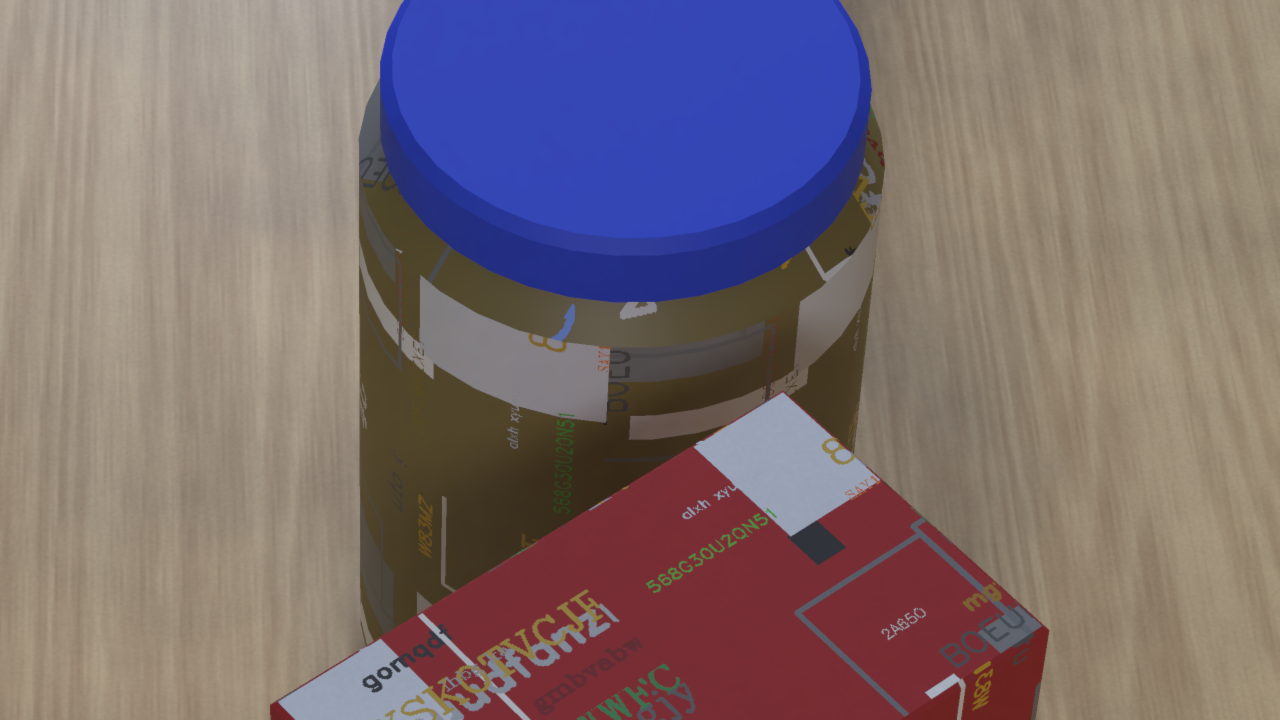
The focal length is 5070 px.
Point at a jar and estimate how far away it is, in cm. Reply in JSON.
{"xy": [595, 259], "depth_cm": 80.9}
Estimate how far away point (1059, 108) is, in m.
1.037
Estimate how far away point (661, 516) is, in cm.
74.0
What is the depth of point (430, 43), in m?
0.835
